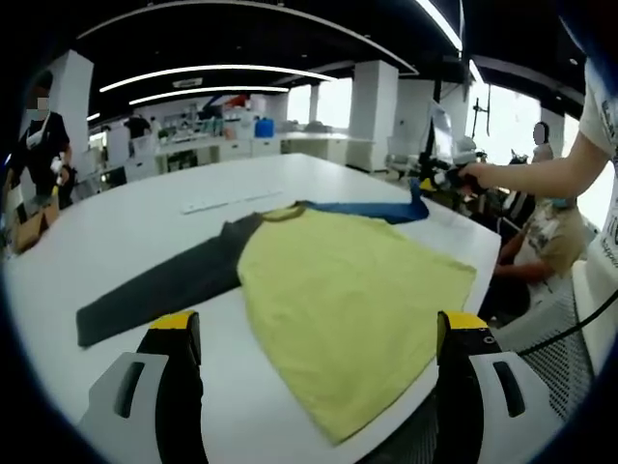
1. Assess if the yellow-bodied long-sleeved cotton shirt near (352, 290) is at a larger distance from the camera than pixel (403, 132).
no
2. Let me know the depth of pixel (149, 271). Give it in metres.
0.26 metres
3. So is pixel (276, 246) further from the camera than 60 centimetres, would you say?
no
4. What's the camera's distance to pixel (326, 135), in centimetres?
312 centimetres
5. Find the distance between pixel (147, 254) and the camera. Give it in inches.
12 inches
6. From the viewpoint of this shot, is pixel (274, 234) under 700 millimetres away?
yes
